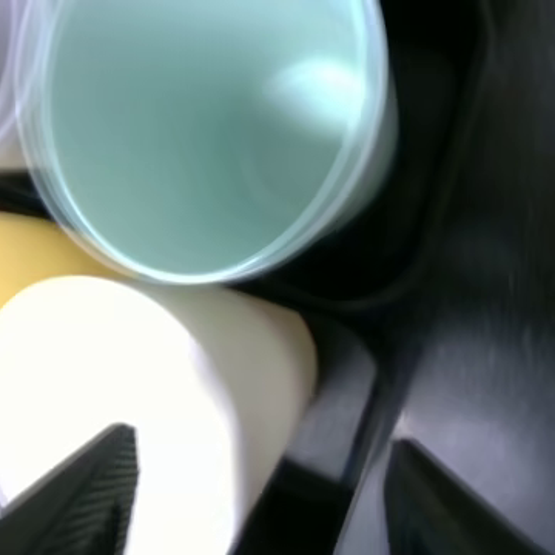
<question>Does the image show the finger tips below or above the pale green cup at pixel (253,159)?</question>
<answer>Below</answer>
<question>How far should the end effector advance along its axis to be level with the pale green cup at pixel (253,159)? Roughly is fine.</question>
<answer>9cm</answer>
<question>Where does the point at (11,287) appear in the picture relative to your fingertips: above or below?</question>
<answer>Above</answer>
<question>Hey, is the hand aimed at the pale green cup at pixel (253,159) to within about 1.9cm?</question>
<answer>Nope</answer>
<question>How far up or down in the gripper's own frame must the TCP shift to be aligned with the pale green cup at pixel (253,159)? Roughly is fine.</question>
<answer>3cm up</answer>
